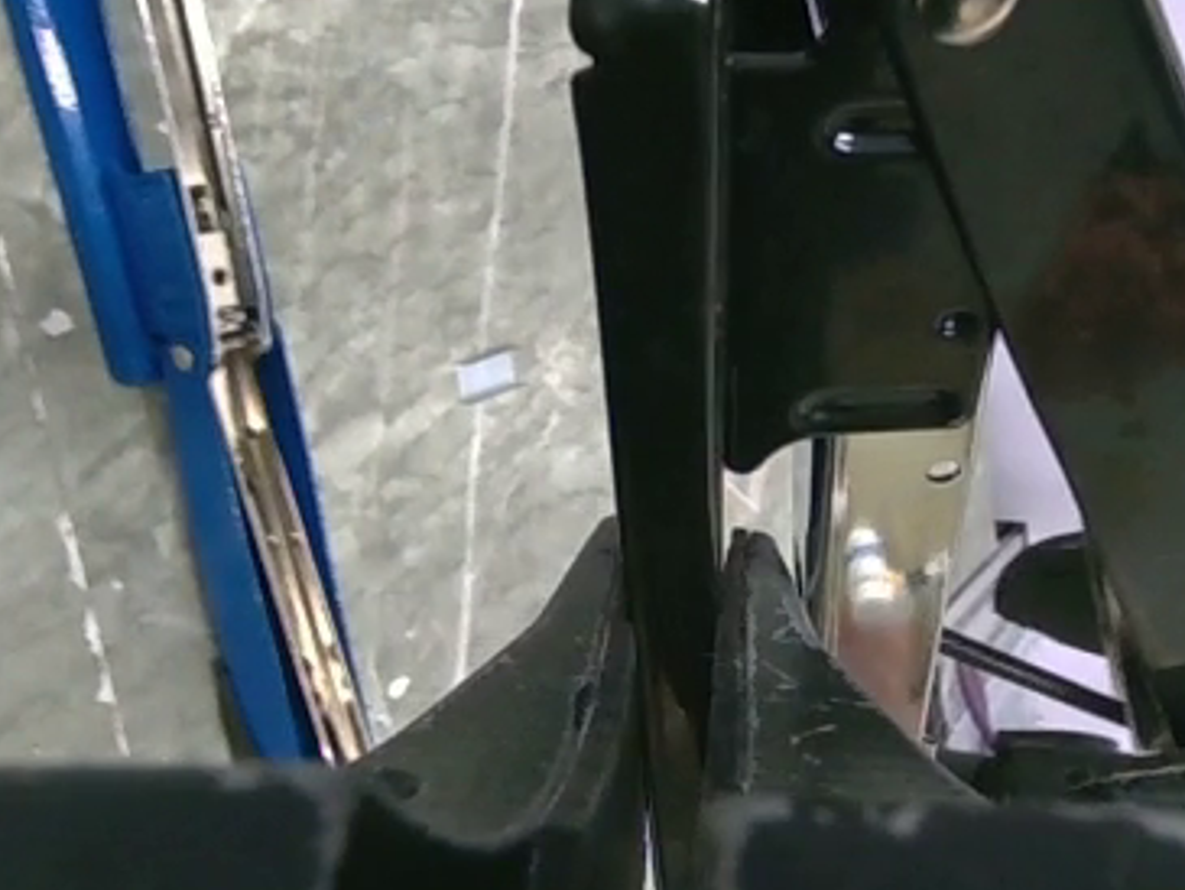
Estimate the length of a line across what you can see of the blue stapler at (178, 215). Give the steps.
Real size ≈ 3.9 cm
Endpoints: (77, 244), (249, 195)
Size in pixels = √((249 - 77)² + (244 - 195)²) = 179 px
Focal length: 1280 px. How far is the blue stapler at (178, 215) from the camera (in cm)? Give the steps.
Depth = focal length × real size / size in pixels = 1280 × 3.9 / 179 = 27.9 cm
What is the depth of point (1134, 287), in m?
0.105
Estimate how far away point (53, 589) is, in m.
0.280
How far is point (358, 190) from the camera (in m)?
0.360
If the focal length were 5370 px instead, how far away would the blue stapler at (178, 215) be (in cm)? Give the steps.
Depth = focal length × real size / size in pixels = 5370 × 3.9 / 179 = 117.0 cm
